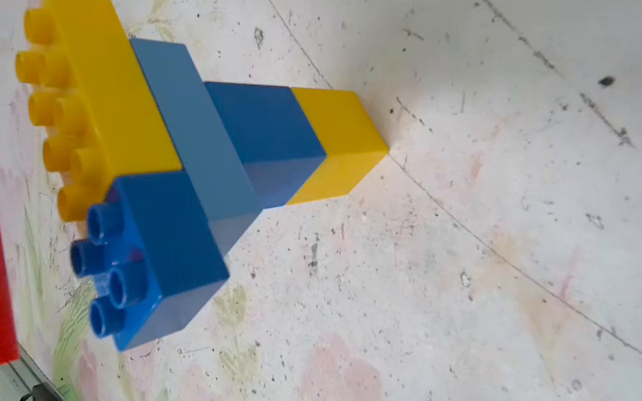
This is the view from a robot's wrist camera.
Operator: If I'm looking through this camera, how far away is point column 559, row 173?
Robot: 6.1 inches
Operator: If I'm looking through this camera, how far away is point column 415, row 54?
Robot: 7.4 inches
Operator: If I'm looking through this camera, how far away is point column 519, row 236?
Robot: 6.5 inches
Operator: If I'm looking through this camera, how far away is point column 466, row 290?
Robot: 7.2 inches
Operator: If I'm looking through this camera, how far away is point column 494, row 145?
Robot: 6.6 inches
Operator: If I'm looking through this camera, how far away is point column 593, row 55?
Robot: 5.7 inches
